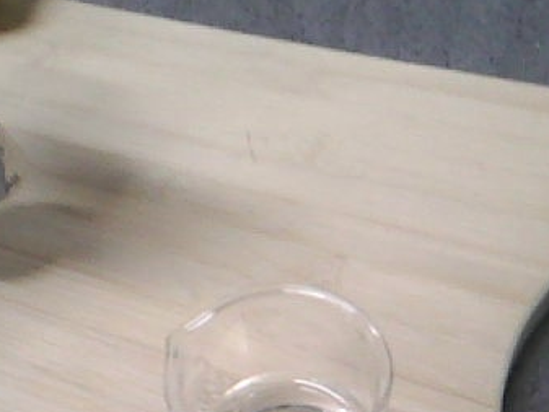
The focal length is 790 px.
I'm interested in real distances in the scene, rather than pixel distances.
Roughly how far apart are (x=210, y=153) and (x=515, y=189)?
11.8 cm

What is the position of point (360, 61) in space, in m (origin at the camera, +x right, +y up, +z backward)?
(0.038, 0.064, -0.362)

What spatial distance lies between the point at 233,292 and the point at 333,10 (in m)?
0.215

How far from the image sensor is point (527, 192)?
11.42 inches

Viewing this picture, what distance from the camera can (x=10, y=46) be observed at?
0.389 meters

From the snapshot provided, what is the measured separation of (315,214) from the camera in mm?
292

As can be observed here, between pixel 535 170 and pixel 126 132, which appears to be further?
pixel 126 132

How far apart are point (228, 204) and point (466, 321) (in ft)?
0.326

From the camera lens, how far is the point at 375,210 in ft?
0.952

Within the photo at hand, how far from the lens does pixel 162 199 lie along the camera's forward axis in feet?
0.999

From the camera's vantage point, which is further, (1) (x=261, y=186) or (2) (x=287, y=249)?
(1) (x=261, y=186)

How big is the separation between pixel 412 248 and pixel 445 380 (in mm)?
56

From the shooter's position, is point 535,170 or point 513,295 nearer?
point 513,295

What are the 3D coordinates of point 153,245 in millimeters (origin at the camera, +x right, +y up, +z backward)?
(-43, -14, -286)

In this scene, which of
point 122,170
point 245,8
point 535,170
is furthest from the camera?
point 245,8

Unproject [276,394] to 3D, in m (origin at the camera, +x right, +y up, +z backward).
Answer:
(0.001, -0.056, -0.231)

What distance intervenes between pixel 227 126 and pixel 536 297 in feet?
0.476

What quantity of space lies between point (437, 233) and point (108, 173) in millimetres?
131

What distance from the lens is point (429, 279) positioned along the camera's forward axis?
10.36 inches

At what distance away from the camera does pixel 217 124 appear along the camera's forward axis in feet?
1.104

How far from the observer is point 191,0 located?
449mm

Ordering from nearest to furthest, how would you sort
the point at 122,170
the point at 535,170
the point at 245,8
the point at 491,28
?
the point at 535,170 < the point at 122,170 < the point at 491,28 < the point at 245,8

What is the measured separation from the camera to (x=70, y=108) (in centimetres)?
35.3
